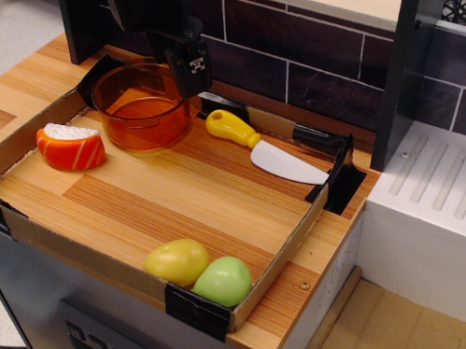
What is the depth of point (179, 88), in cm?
43.5
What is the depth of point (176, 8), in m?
0.414
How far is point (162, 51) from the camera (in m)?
0.482
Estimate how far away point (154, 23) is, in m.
0.410
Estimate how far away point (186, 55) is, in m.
0.411
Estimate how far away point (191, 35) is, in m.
0.394
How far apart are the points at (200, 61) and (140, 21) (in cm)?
5.1
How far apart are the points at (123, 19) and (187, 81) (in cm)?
6.6
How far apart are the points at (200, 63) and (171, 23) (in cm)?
3.5
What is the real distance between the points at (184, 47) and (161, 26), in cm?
2.2
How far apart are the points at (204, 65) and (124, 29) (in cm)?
6.3
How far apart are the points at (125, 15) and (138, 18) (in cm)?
1.0
